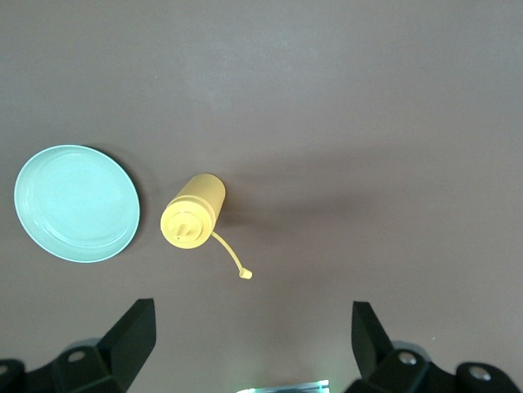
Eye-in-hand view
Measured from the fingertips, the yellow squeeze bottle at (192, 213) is 9.9 inches away.
